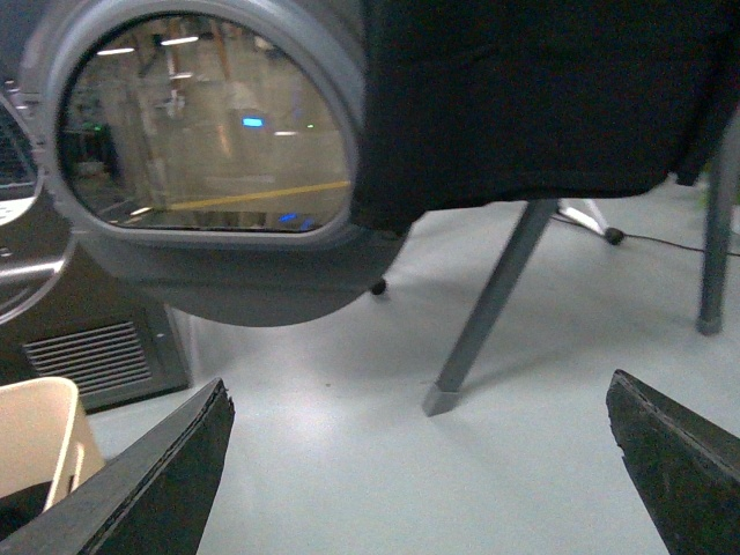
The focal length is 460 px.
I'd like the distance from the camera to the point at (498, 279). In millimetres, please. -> 691 mm
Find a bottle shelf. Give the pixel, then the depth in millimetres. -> no bottle shelf visible
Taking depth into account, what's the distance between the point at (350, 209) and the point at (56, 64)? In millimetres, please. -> 331 mm
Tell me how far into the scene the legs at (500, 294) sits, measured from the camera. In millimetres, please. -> 704 mm
